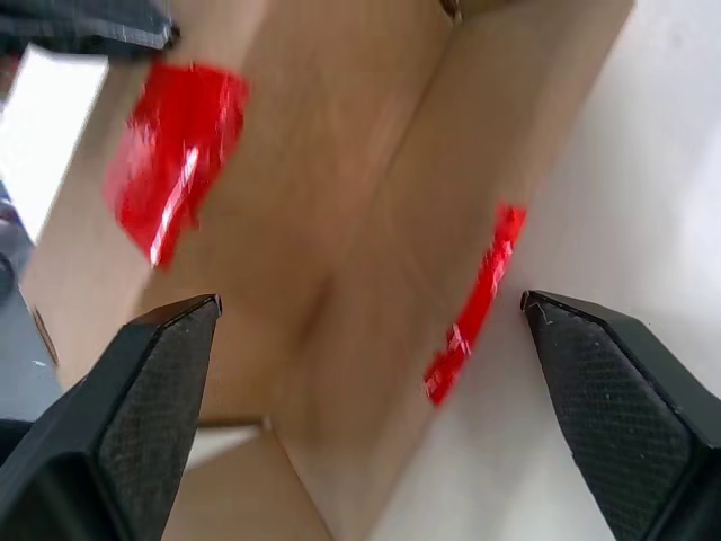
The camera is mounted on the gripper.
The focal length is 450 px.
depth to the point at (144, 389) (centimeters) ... 6.4
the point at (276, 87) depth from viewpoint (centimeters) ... 9.9
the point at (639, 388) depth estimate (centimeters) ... 6.3
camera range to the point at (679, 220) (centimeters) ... 9.1
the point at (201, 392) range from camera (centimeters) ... 9.0
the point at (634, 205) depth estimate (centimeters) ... 9.6
